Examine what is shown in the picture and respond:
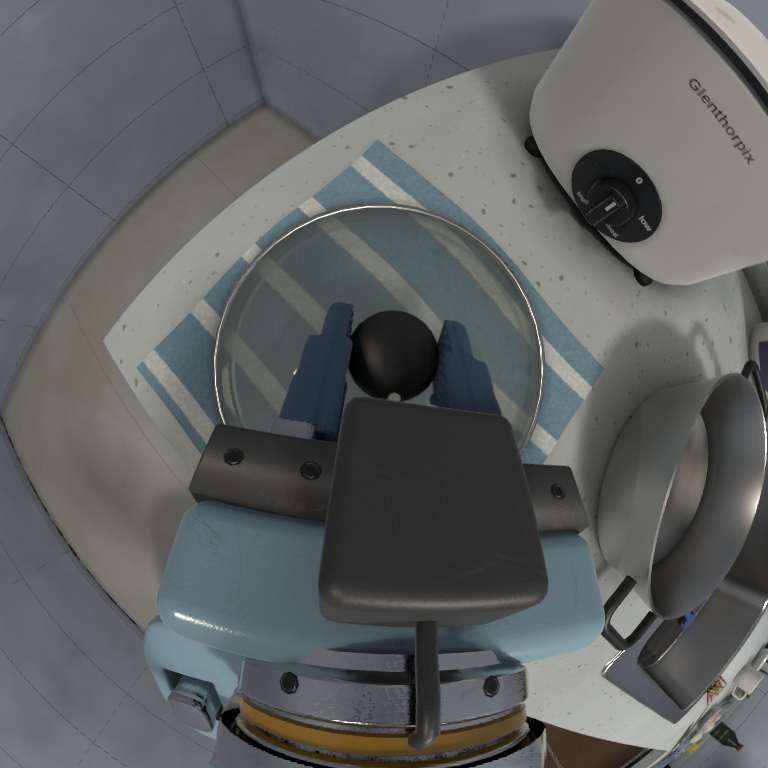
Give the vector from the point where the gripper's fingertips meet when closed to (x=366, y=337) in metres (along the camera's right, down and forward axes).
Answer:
(-0.013, 0.003, -0.015)

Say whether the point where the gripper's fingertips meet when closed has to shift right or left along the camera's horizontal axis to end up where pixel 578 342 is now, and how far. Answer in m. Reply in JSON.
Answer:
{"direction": "right", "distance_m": 0.136}

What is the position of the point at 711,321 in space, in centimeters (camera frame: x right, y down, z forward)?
(35.8, -6.8, 22.9)

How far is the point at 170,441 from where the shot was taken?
18.6cm

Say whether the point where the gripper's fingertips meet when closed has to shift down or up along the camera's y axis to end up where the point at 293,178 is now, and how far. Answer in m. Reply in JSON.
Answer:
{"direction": "up", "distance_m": 0.122}

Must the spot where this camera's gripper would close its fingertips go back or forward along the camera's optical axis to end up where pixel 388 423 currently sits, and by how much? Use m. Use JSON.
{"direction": "back", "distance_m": 0.104}

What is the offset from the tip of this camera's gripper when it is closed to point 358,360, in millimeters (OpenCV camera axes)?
(-16, 13, -16)

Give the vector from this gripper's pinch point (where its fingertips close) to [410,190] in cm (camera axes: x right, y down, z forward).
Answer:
(1.3, -11.1, 4.4)

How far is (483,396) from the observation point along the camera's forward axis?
0.111m

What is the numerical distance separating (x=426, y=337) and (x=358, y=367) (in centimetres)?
3.3

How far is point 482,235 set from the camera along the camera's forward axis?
20.4 cm

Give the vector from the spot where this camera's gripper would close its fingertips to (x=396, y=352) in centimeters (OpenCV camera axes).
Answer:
(0.0, 1.0, -1.6)

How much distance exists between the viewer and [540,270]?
209mm

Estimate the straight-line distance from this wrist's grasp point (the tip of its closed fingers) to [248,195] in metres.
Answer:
0.153

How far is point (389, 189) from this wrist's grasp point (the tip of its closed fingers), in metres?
0.119

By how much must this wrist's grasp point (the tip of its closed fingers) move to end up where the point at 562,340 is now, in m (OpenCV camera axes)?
(0.121, -0.008, 0.051)

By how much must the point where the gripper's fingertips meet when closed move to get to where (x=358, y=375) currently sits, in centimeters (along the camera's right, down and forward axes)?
(-1.6, 1.9, -1.5)

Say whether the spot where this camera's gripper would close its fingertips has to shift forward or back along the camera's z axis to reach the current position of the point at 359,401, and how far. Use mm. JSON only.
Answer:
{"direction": "back", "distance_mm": 101}

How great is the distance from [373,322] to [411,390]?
0.034 m

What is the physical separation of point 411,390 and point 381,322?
0.106ft
